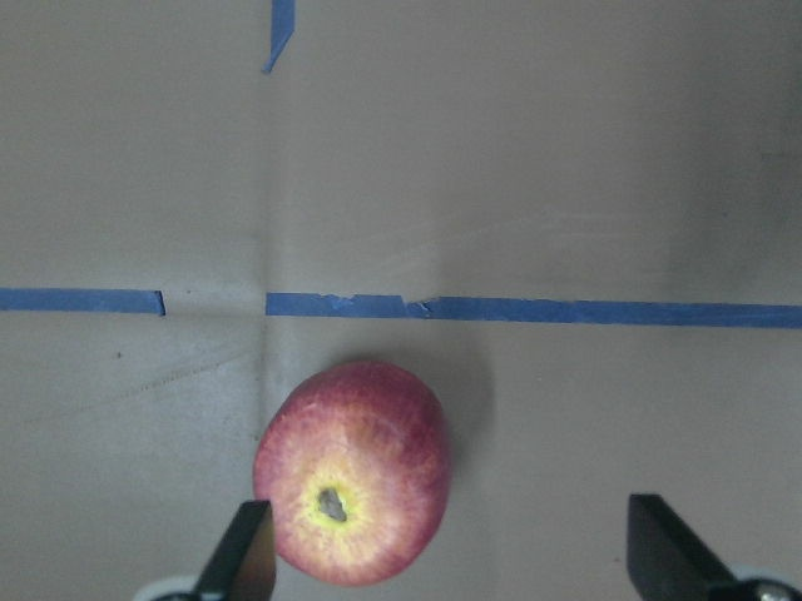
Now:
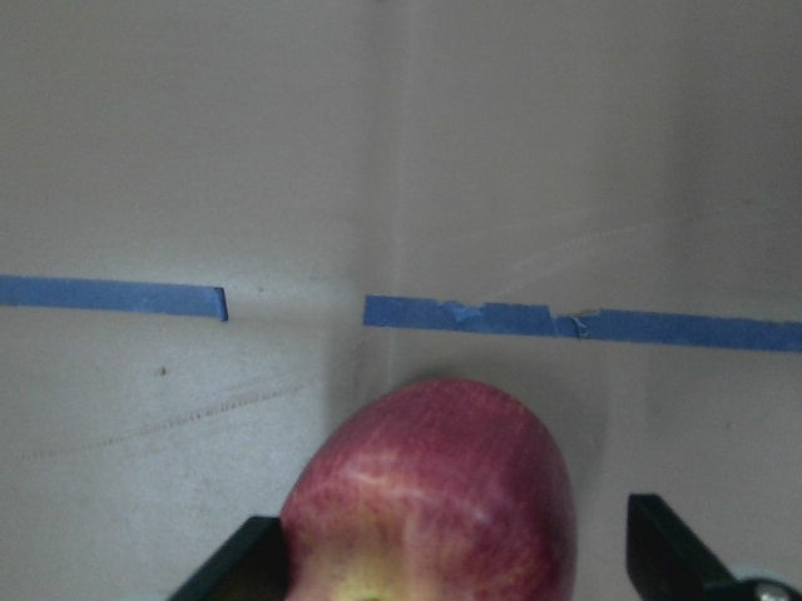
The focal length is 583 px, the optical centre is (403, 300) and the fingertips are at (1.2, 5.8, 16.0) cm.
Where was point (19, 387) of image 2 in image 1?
[11, 371]
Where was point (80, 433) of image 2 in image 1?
[58, 405]
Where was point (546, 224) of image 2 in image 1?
[397, 235]
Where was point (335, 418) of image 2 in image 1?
[248, 385]
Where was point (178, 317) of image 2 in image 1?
[128, 314]
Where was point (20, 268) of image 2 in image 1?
[9, 282]
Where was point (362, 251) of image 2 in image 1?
[262, 259]
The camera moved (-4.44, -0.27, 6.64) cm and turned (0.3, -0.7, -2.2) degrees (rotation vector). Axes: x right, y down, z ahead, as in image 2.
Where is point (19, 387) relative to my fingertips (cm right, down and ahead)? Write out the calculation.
Match in image 1: (11, 371)
Lens distortion: small
With the camera's turn undone = (11, 371) rotated by (-0.3, 0.7, 2.2) degrees = (19, 359)
Disparity in y = 359 - 387 = -28 px
Pixels from centre = 359 - 300 = 59 px
Depth = (focal length * move down - pixels from centre * move ahead) / disparity = (583 * (-0.27) - 59 * 6.64) / (-28) = (-157.41 - 391.76) / (-28) = -549.17 / (-28) = 19.6 cm
Right of the camera = (x - centre x) * depth / focal length = (19 - 403) * 19.6 / 583 = -12.9 cm
Down from the camera = (y - centre y) * depth / focal length = (387 - 300) * 19.6 / 583 = 2.9 cm
From the fingertips = (right, down, depth) - fingertips = (-12.9, 2.9, 19.6) - (1.2, 5.8, 16.0) = (-14.1, -2.9, 3.6) cm
Is that point where the fingertips would close? no
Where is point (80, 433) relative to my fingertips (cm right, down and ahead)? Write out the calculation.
Match in image 1: (58, 405)
Lens distortion: small
With the camera's turn undone = (58, 405) rotated by (-0.3, 0.7, 2.2) degrees = (63, 394)
Disparity in y = 394 - 433 = -39 px
Pixels from centre = 394 - 300 = 94 px
Depth = (focal length * move down - pixels from centre * move ahead) / disparity = (583 * (-0.27) - 94 * 6.64) / (-39) = (-157.41 - 624.16) / (-39) = -781.57 / (-39) = 20.0 cm
Right of the camera = (x - centre x) * depth / focal length = (80 - 403) * 20.0 / 583 = -11.1 cm
Down from the camera = (y - centre y) * depth / focal length = (433 - 300) * 20.0 / 583 = 4.6 cm
From the fingertips = (right, down, depth) - fingertips = (-11.1, 4.6, 20.0) - (1.2, 5.8, 16.0) = (-12.3, -1.2, 4.0) cm
Is that point where the fingertips would close? no
